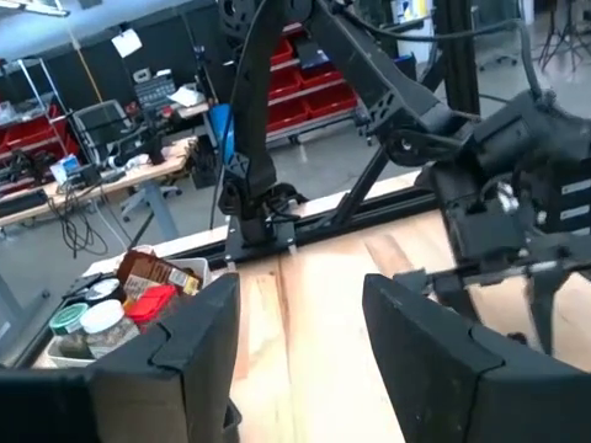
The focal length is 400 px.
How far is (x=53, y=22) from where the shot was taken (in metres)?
4.146

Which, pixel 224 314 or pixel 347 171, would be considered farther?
pixel 347 171

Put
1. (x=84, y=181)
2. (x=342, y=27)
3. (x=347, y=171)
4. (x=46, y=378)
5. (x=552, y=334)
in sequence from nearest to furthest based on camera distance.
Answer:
(x=46, y=378)
(x=552, y=334)
(x=342, y=27)
(x=84, y=181)
(x=347, y=171)

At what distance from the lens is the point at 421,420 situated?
77mm

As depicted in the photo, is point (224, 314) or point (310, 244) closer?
point (224, 314)

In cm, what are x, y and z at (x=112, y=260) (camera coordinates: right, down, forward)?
(-40.3, 8.5, 84.8)

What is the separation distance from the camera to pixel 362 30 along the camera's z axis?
439mm

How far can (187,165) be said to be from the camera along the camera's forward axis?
6.796ft

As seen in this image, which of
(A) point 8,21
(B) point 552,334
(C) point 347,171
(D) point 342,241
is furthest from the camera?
(A) point 8,21

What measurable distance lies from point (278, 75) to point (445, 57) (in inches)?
164.76

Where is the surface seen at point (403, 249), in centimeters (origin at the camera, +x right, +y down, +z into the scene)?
(15.7, 4.1, 59.8)

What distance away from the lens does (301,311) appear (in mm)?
522

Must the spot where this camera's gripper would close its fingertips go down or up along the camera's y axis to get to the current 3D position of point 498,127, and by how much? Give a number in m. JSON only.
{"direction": "up", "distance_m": 0.105}

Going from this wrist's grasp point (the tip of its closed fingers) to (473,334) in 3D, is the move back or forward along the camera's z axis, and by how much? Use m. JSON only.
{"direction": "back", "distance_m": 0.038}

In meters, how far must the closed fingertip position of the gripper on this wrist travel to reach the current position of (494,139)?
0.330

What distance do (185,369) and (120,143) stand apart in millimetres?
2270

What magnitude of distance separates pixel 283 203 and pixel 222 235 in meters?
0.141

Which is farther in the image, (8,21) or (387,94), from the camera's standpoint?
(8,21)

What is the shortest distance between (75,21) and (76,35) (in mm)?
139

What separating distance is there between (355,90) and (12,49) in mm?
5171

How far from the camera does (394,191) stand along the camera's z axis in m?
0.734

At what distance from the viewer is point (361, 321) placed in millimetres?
477

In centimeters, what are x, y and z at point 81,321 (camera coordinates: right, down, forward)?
(-23.5, 11.0, 41.9)

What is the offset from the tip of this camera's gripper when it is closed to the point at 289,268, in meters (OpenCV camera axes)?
(-0.012, 0.054, 0.517)

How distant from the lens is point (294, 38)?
4.372 meters

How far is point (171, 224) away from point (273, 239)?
198.2 centimetres

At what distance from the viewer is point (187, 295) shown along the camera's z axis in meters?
0.526
